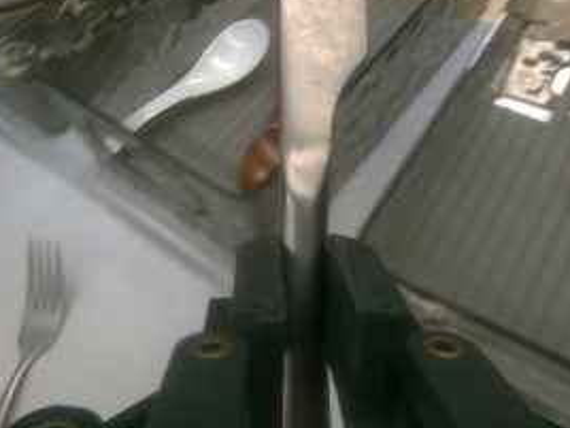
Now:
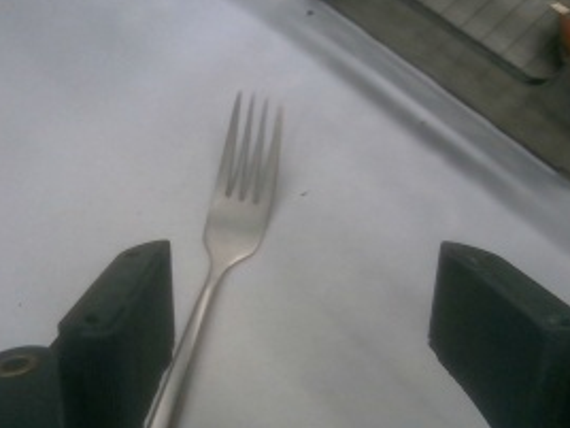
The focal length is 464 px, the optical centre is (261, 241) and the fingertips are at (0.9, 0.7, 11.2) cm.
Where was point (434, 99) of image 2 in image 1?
[175, 223]
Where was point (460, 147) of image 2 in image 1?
[191, 255]
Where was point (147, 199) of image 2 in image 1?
out of view
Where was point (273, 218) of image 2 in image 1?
[66, 319]
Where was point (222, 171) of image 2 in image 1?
[28, 293]
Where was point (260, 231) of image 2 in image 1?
[56, 329]
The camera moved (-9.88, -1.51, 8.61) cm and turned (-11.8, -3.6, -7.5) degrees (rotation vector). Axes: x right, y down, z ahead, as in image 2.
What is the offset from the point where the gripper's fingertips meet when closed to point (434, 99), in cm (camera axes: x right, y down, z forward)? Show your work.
Same point in image 1: (175, 223)
Lens distortion: small
Corrected for the turn = (175, 223) rotated by (11.8, 3.6, 7.5) degrees = (212, 116)
Shift in x = 212 - 434 = -222 px
Pixels from centre = 212 - 261 = -49 px
Depth = (focal length * move right - pixels from centre * move ahead) / shift = (464 * (-9.88) - (-49) * 8.61) / (-222) = (-4584.32 - (-421.89)) / (-222) = -4162.43 / (-222) = 18.7 cm
Right of the camera = (x - centre x) * depth / focal length = (434 - 261) * 18.7 / 464 = 7.0 cm
Down from the camera = (y - centre y) * depth / focal length = (99 - 241) * 18.7 / 464 = -5.7 cm
From the fingertips = (right, down, depth) - fingertips = (7.0, -5.7, 18.7) - (0.9, 0.7, 11.2) = (6.1, -6.4, 7.5) cm
Between the fingers? no
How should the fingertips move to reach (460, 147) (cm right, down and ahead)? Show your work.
Same point in image 1: (191, 255)
Lens distortion: small
Corrected for the turn = (191, 255) rotated by (11.8, 3.6, 7.5) degrees = (225, 152)
Shift in x = 225 - 460 = -235 px
Pixels from centre = 225 - 261 = -36 px
Depth = (focal length * move right - pixels from centre * move ahead) / shift = (464 * (-9.88) - (-36) * 8.61) / (-235) = (-4584.32 - (-309.96)) / (-235) = -4274.36 / (-235) = 18.2 cm
Right of the camera = (x - centre x) * depth / focal length = (460 - 261) * 18.2 / 464 = 7.8 cm
Down from the camera = (y - centre y) * depth / focal length = (147 - 241) * 18.2 / 464 = -3.7 cm
From the fingertips = (right, down, depth) - fingertips = (7.8, -3.7, 18.2) - (0.9, 0.7, 11.2) = (6.9, -4.4, 7.0) cm
Between the fingers? no
